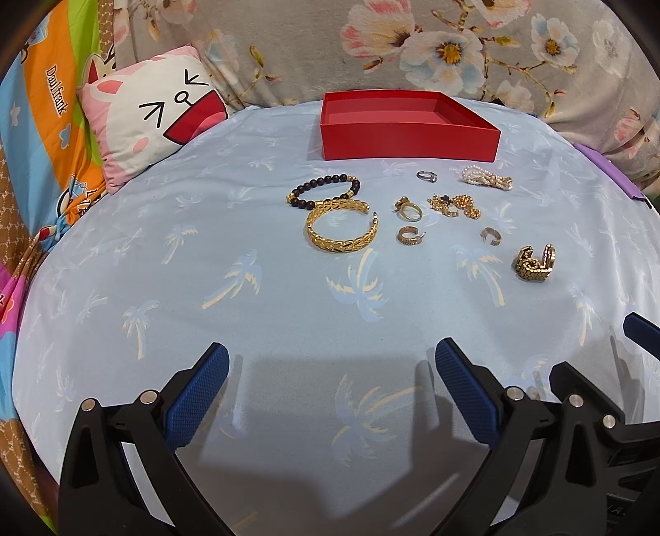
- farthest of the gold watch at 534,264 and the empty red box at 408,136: empty red box
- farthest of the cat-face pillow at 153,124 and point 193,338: cat-face pillow at 153,124
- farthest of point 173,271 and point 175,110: point 175,110
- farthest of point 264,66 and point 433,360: point 264,66
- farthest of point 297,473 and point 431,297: point 431,297
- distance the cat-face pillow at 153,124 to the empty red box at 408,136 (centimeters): 51.1
